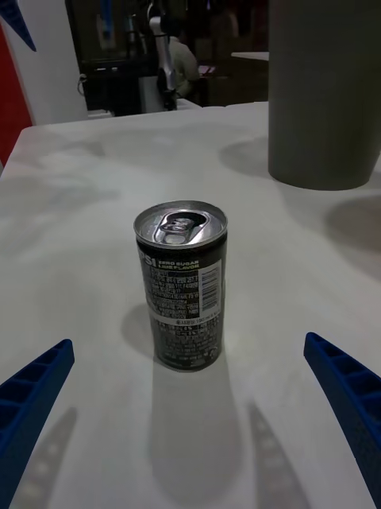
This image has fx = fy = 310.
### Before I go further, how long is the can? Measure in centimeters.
10.8 cm.

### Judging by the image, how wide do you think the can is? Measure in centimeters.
4.5 cm wide.

